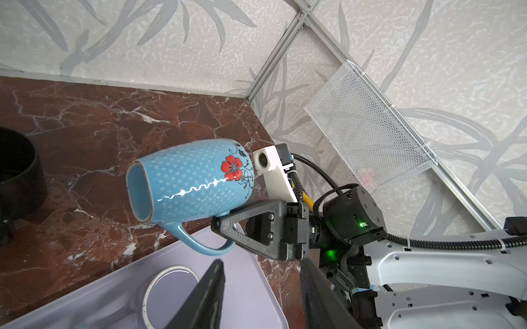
The blue dotted mug is the destination. Which way should the lilac tray at (105,304) be pushed: left or right?
right
is the robot's hand on the left or right of the handle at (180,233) in this shot?
right
i need to know: does the handle go farther from the camera or closer to the camera when it's moved to the lilac tray at (105,304)?
farther
To end up at the blue dotted mug, does the lilac tray at (105,304) have to move farther from the camera or closer to it?
closer
In image coordinates, must the lilac tray at (105,304) move up or down to reach the blue dotted mug?
up
The handle doesn't move. Which direction in the frame, up or down, does the blue dotted mug have to travel to reach it?
down
